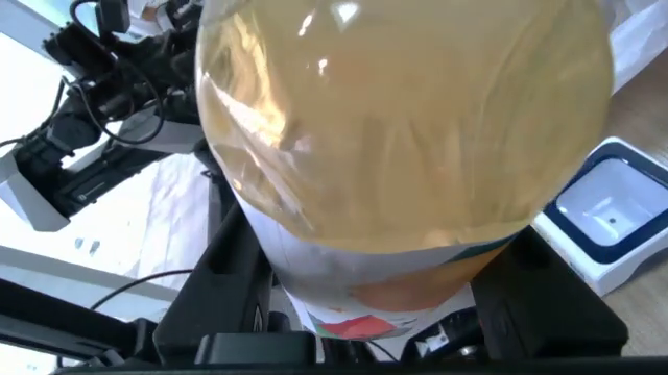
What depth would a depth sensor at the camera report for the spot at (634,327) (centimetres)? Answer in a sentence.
Its depth is about 27.8 centimeters.
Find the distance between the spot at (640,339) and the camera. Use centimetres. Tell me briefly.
27.2 centimeters from the camera.
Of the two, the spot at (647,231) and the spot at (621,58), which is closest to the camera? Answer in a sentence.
That would be the spot at (647,231).
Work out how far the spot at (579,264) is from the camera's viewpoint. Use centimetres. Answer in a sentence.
It's roughly 28.3 centimeters from the lens.
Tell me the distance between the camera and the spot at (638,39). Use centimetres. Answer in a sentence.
The camera is 30.4 centimeters from the spot at (638,39).
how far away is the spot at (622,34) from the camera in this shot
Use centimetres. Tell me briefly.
Around 30.3 centimeters.
